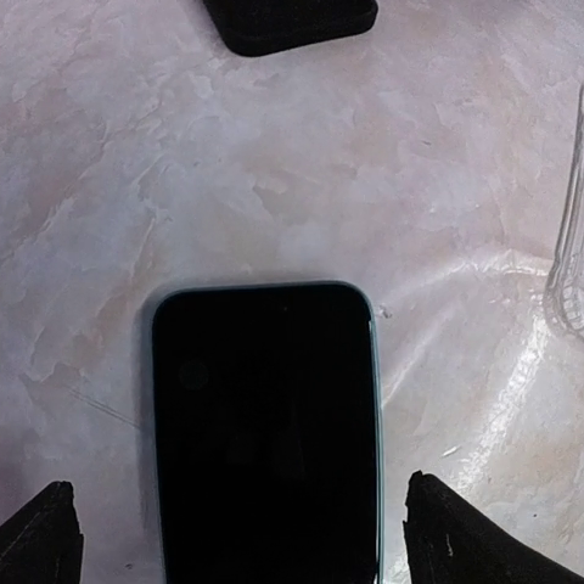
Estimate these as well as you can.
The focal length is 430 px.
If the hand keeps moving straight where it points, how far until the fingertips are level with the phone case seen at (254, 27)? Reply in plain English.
The remaining forward travel before the fingers are even with the phone case seen at (254, 27) is 5.6 in.
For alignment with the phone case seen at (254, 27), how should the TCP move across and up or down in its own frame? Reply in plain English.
To line the gripper up with the phone case seen at (254, 27) in its own frame, it should move 0.3 in to the right and 4.7 in up.
